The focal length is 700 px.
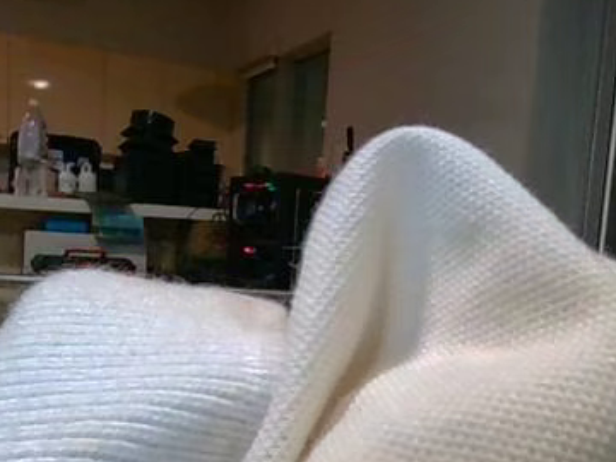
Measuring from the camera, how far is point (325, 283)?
0.071 meters

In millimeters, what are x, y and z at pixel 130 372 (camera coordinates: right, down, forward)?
(-17, 14, 67)

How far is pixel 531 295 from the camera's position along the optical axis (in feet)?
0.212

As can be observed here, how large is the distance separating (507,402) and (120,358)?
0.122ft

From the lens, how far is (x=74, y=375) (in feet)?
0.219

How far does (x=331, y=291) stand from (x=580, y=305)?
0.024 meters

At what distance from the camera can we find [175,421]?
0.212 feet

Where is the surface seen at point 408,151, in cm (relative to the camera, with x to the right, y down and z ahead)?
(1.1, -0.9, 7.5)

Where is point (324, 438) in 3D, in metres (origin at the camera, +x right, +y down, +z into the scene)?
(0.002, 0.020, 0.065)

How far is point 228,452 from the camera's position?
66 millimetres

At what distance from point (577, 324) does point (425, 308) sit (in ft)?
0.050

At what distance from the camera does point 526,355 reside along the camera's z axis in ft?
0.203

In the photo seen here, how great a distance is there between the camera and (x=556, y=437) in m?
0.057

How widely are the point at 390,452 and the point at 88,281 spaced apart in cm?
3.9

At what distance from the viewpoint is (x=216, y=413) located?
66mm

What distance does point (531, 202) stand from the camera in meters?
0.069
